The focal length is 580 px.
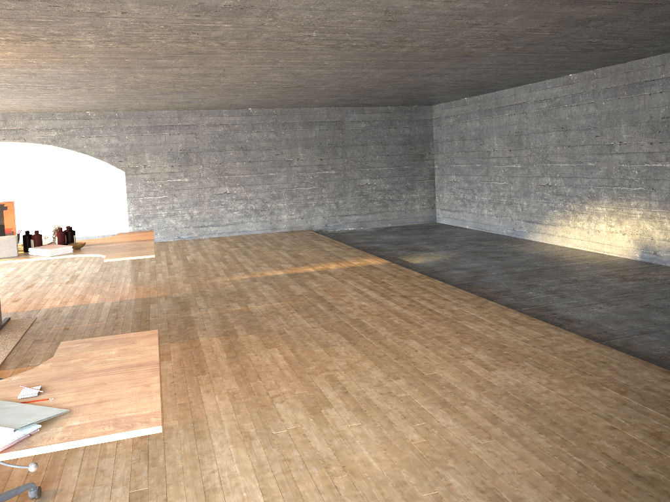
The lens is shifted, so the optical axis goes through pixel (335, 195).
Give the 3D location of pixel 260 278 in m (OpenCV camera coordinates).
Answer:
(-0.92, 1.03, 7.16)

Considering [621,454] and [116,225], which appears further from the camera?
[116,225]

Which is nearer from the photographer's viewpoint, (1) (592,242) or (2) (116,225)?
(1) (592,242)

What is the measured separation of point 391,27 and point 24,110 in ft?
25.0

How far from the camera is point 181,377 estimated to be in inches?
154

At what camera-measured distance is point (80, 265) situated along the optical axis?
8747 millimetres

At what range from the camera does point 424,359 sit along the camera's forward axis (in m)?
4.04

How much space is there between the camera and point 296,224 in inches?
470

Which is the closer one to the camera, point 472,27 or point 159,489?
point 159,489

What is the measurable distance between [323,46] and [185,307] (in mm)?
2941

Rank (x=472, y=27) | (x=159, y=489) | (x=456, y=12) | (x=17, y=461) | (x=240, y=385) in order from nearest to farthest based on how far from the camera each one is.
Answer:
(x=159, y=489) → (x=17, y=461) → (x=240, y=385) → (x=456, y=12) → (x=472, y=27)

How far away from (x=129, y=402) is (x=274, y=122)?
1025 cm

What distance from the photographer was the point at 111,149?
10805 mm

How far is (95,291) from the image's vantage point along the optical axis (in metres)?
6.80

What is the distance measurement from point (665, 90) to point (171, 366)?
6438 mm

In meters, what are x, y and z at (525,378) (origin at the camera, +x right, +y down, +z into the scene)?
(1.19, 1.15, 3.61)

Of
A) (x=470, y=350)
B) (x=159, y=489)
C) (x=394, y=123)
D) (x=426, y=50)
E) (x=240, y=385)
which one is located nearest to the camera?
(x=159, y=489)

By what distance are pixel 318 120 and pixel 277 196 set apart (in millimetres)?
1788

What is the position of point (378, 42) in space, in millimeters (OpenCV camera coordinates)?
(412, -1449, 5472)

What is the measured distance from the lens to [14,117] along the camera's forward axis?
33.8ft

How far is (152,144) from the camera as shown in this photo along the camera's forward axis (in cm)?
1101

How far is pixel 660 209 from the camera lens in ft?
23.6

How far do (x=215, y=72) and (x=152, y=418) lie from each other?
5721 millimetres
